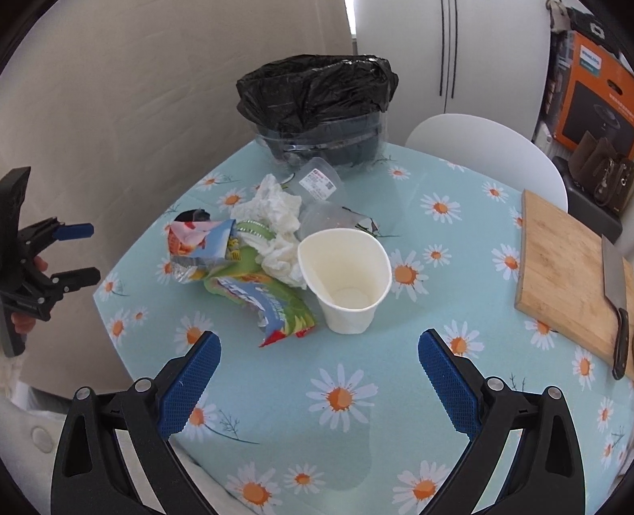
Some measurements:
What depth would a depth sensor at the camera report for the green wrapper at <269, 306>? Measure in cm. 18.9 cm
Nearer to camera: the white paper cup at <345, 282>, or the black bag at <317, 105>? The white paper cup
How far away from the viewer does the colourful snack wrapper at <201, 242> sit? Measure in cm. 26.0 cm
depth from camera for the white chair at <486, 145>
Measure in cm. 39.2 cm
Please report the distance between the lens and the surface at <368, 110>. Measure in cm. 26.6 cm
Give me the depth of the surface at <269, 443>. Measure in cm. 18.3 cm
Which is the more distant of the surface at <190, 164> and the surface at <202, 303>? The surface at <190, 164>
